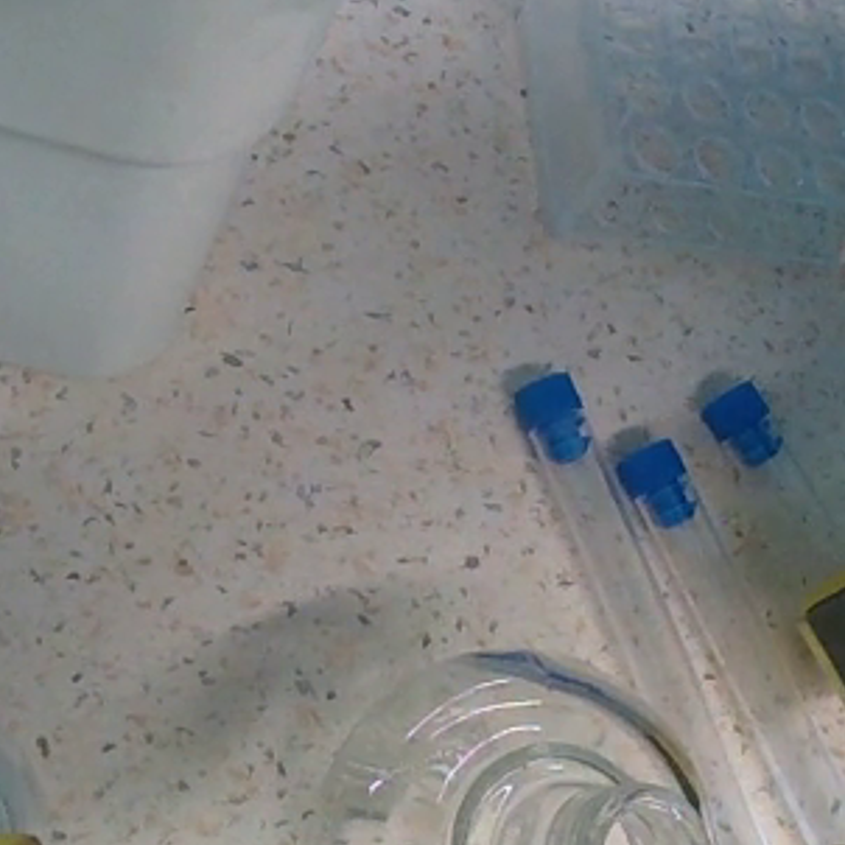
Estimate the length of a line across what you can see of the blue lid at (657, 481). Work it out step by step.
Actual size ~ 2.1 cm
Edge pixels: (641, 449), (678, 524)
Size in pixels = sqrt((678 - 641)**2 + (524 - 449)**2) = 84 px
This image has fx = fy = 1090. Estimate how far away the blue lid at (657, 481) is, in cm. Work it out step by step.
Distance from the camera = focal length * actual size / size in pixels = 1090 * 2.1 / 84 = 27.2 cm
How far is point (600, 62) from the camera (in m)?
0.316
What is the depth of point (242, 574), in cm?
24.2
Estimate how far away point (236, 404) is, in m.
0.255
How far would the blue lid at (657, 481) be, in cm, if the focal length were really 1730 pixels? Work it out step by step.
Distance from the camera = focal length * actual size / size in pixels = 1730 * 2.1 / 84 = 43.2 cm
